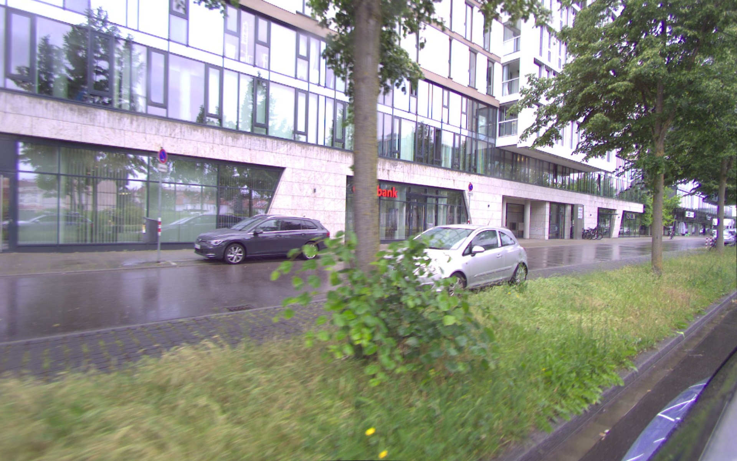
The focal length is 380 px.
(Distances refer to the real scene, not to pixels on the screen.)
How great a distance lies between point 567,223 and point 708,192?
1357 centimetres

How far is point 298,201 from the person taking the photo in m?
17.8

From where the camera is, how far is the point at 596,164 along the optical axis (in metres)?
35.1

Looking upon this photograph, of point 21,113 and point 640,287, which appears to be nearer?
point 640,287

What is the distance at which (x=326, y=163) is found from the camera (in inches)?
737

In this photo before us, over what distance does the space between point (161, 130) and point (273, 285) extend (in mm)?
8933

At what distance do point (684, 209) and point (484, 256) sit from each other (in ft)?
262

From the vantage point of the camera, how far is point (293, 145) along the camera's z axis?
17.5 metres

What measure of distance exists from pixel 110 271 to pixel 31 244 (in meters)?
4.69

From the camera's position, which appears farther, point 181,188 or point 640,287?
point 181,188

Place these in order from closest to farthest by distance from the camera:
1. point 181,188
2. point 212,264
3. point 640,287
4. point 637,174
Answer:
point 640,287 < point 637,174 < point 212,264 < point 181,188

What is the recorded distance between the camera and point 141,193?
14051 millimetres

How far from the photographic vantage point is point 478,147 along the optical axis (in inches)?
1073

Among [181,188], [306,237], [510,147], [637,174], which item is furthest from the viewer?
[510,147]

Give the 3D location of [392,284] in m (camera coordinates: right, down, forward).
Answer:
(0.54, 1.05, 7.19)

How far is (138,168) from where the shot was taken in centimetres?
1404

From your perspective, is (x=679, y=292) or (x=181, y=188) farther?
(x=181, y=188)

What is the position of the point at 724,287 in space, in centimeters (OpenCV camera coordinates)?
(786, 128, 830)

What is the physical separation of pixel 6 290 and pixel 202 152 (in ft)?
29.0

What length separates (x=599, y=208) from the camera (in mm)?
41824

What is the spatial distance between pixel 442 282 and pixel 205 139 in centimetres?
1196

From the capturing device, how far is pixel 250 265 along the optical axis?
11.4m

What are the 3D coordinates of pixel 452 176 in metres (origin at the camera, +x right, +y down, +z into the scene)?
(5.83, -3.12, 25.08)
